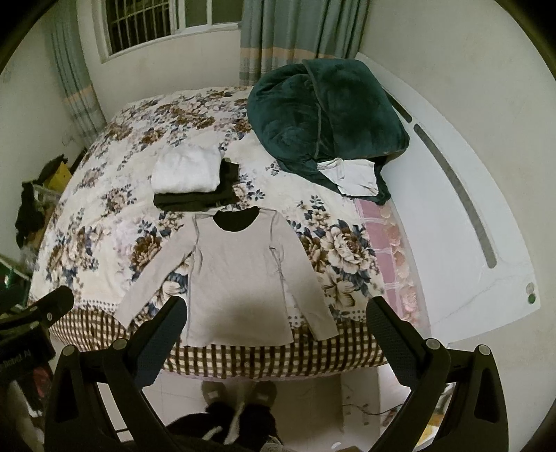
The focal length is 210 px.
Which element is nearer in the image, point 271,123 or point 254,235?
point 254,235

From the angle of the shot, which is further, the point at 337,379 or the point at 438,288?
the point at 337,379

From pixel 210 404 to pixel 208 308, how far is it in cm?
64.3

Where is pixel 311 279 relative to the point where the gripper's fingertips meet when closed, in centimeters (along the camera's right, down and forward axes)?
(11.8, 10.6, 58.5)

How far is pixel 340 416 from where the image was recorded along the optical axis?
2.789 ft

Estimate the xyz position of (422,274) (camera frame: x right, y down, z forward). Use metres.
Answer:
(0.626, 0.158, 0.759)

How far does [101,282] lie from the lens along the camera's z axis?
0.617 meters

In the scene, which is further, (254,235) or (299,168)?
(299,168)

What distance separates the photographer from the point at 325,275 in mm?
736

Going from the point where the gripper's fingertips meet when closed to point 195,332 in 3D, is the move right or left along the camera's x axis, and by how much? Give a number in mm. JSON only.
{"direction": "left", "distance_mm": 254}

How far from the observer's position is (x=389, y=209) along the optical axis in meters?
0.965

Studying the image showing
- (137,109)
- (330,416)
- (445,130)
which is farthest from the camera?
(137,109)

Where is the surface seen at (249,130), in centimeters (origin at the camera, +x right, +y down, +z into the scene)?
(-15.0, -59.6, 109.4)

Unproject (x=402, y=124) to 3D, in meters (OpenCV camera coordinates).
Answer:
(0.654, -0.582, 0.856)

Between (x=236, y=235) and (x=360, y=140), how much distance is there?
2.354 feet

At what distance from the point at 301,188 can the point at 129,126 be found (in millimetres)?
1313

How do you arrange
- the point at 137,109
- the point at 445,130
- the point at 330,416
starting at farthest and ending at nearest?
the point at 137,109 → the point at 330,416 → the point at 445,130

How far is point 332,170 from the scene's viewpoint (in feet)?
3.110

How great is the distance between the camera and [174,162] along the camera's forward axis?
0.724 meters

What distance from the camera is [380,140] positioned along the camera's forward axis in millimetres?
856

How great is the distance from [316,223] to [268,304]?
373 mm

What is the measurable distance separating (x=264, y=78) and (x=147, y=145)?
0.777 meters

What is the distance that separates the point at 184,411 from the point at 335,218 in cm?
127.1

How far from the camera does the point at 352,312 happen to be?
0.675m

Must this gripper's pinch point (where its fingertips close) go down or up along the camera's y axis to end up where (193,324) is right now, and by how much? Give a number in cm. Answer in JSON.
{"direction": "down", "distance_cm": 23.8}

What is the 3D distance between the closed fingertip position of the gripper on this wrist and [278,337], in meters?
0.553

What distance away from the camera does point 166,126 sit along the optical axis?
1101 mm
